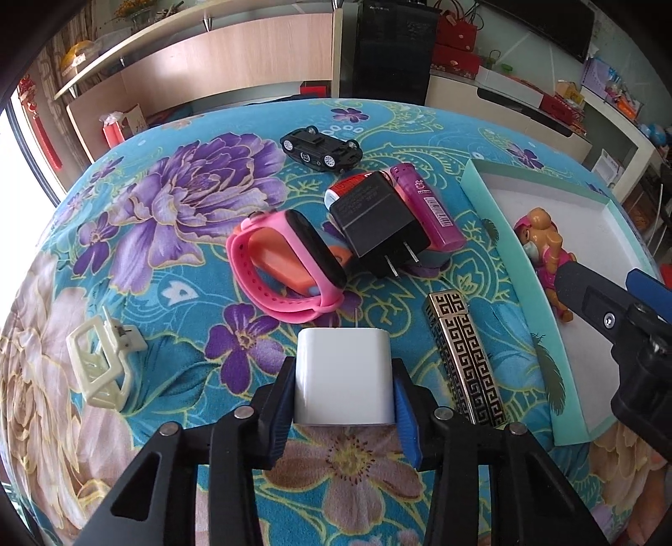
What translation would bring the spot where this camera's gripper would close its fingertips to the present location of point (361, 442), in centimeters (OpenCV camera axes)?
(1.0, 3.4, -2.3)

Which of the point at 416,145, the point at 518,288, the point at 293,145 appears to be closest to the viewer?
the point at 518,288

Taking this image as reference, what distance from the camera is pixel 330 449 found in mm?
105

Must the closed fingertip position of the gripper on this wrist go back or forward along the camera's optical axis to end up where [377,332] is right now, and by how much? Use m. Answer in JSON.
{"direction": "back", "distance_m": 0.021}

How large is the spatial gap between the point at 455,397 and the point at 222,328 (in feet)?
0.424

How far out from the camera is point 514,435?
60 mm

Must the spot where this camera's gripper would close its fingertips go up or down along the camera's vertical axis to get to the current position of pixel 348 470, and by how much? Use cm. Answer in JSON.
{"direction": "down", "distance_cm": 4.6}

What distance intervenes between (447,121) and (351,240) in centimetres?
27.8

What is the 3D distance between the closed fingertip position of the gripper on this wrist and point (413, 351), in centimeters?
3.9

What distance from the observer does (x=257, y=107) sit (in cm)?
27.9

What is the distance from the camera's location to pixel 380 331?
0.110 meters

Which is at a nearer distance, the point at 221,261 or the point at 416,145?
the point at 221,261

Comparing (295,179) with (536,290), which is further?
(295,179)

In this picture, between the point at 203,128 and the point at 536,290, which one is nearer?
the point at 536,290

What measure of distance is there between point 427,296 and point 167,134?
1.328 ft

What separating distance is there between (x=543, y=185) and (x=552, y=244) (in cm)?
15.6

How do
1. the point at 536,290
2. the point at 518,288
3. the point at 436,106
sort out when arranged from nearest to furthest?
the point at 536,290
the point at 518,288
the point at 436,106

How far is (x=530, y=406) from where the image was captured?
0.367 feet

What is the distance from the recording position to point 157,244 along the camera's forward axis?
0.161 meters

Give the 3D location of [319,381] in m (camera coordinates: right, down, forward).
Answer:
(-0.009, 0.034, 0.099)

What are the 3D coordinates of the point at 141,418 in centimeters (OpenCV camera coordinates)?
(-11.3, 6.9, 10.1)

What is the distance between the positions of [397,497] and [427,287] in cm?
12.1

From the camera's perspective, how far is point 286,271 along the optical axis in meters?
0.135

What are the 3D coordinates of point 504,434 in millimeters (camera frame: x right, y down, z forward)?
(53, 45, 63)

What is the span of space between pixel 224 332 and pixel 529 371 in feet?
0.596

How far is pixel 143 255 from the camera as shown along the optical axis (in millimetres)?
156

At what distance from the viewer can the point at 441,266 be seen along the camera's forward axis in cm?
16.4
